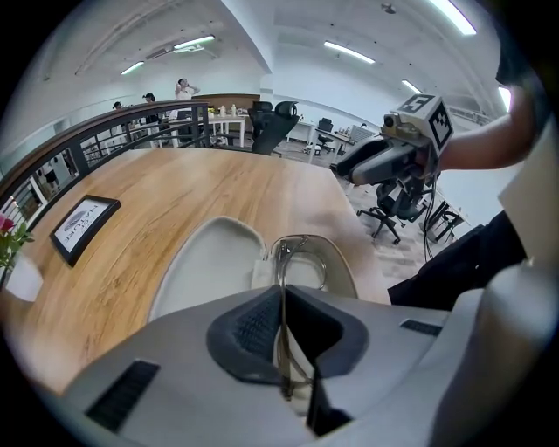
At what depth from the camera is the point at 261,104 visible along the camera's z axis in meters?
1.572

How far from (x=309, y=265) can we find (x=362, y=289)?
8.0 cm

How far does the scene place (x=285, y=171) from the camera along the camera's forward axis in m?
0.362

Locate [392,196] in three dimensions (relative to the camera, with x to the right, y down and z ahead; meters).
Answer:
(1.191, -0.267, 1.137)

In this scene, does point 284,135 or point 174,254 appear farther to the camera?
point 284,135

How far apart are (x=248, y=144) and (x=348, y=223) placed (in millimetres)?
3458

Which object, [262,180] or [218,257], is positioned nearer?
[218,257]

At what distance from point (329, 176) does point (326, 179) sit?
38 mm

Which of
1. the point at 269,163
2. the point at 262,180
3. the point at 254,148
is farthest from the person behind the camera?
the point at 254,148

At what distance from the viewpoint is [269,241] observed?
178mm

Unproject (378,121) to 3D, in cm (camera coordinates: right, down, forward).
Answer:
(332.5, -339.8, 318.0)

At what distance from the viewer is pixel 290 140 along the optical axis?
408.6 cm

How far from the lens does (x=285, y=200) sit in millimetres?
257

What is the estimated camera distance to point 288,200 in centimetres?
25.9

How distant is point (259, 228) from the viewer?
192 mm

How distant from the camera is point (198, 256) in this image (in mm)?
134

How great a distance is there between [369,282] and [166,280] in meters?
0.247
